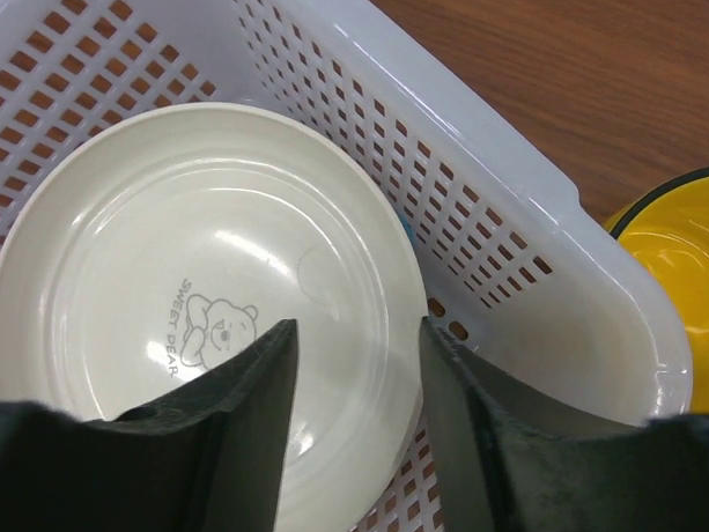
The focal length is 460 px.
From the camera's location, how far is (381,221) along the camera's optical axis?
0.181 m

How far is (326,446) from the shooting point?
0.619ft

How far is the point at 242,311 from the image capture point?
0.206m

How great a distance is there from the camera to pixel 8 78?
183mm

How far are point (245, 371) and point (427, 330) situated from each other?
0.056 meters

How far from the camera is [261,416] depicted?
97mm

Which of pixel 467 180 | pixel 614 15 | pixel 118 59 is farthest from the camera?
pixel 614 15

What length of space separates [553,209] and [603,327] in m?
0.036

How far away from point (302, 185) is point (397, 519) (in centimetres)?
13.8

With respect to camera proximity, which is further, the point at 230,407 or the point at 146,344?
the point at 146,344

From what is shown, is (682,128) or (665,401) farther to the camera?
(682,128)

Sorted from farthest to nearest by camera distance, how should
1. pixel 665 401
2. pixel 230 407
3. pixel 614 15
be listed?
pixel 614 15 → pixel 665 401 → pixel 230 407

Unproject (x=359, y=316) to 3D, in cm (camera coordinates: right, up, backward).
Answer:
(0.2, -2.1, -19.2)

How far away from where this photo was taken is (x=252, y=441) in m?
0.089

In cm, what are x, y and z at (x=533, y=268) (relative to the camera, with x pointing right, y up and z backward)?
(5.7, -0.1, -14.3)

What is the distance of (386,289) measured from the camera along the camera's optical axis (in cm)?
18.7

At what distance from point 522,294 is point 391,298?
5.1 cm

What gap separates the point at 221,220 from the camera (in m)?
0.209

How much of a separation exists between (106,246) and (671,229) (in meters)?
0.259

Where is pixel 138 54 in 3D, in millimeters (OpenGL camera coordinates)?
(-98, 96, -207)

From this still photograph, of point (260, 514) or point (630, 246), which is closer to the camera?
point (260, 514)

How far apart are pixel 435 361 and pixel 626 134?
0.577ft

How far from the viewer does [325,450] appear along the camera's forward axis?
189mm
